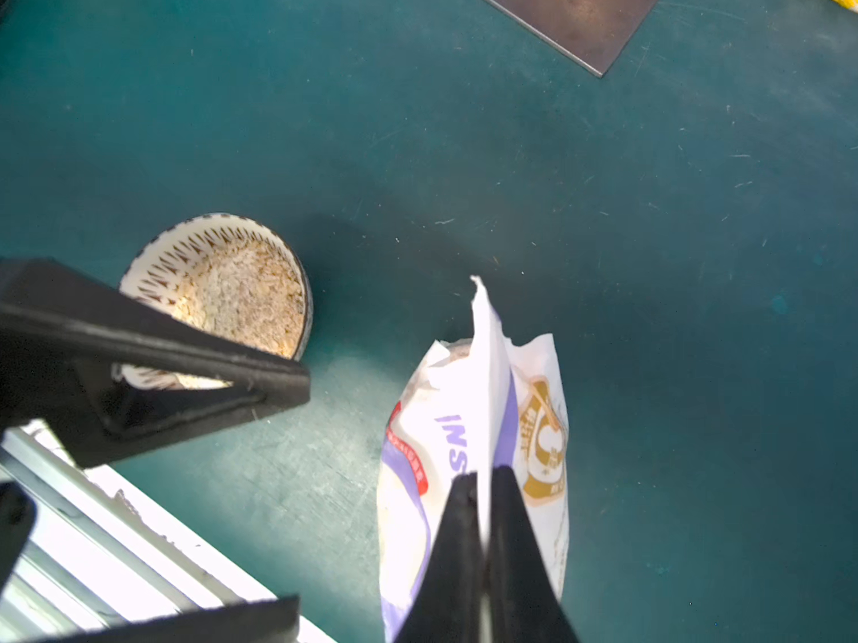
Per the end effector's camera, does it need to go up or down to point at the bag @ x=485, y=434?
A. up
B. down
A. up
